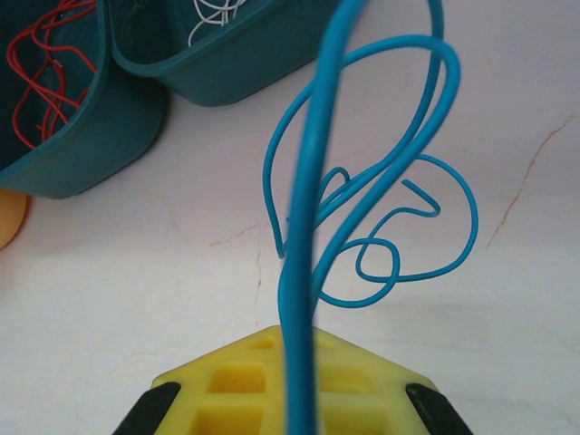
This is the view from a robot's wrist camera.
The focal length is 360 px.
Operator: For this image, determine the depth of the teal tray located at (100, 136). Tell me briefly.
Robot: Maybe 22.9 centimeters.
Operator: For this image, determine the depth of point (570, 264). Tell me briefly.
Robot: Maybe 15.3 centimeters.
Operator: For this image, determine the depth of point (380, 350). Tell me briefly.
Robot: Maybe 17.5 centimeters.
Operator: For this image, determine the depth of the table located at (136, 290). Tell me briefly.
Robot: Maybe 24.8 centimeters.
